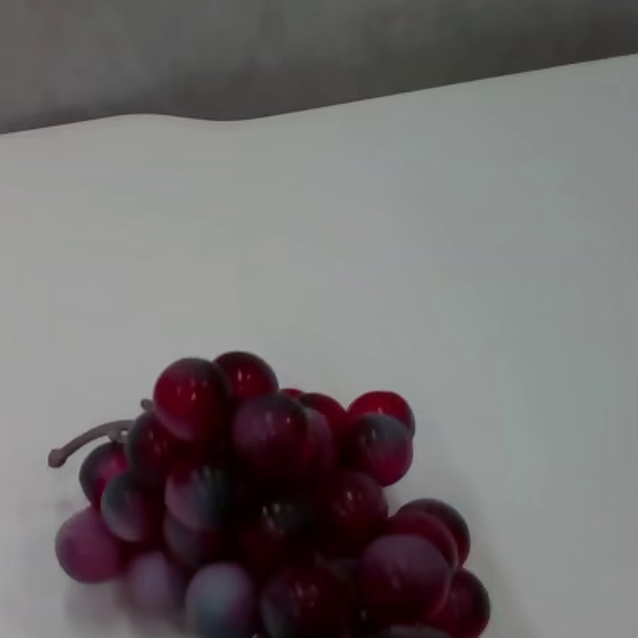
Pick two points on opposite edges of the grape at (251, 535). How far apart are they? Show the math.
Physical size ≈ 10.6 cm
Edge pixels: (56, 535), (469, 535)
Size in the image = 469 - 56 = 413 px
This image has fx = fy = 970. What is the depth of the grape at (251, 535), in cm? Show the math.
Depth = focal length · physical size / size in the image = 970 · 10.6 / 413 = 24.9 cm
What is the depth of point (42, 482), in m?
0.303
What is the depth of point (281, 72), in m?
0.474
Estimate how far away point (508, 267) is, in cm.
35.9
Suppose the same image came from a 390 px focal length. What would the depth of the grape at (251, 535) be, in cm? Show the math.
Depth = focal length · physical size / size in the image = 390 · 10.6 / 413 = 10.0 cm
